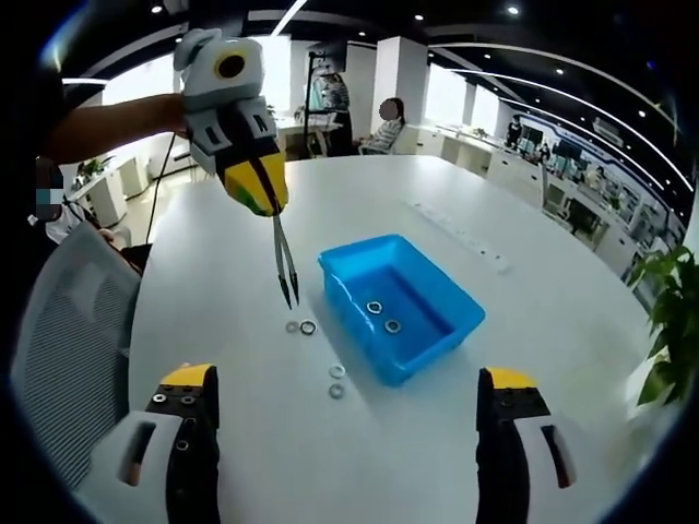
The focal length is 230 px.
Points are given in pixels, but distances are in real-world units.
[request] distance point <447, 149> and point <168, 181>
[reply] 4.40 m
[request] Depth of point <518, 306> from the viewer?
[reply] 0.29 m
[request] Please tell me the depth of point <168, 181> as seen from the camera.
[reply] 2.80 m
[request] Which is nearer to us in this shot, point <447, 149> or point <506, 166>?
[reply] point <506, 166>
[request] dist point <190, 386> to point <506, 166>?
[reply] 2.72 m
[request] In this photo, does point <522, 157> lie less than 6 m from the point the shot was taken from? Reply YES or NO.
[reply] YES
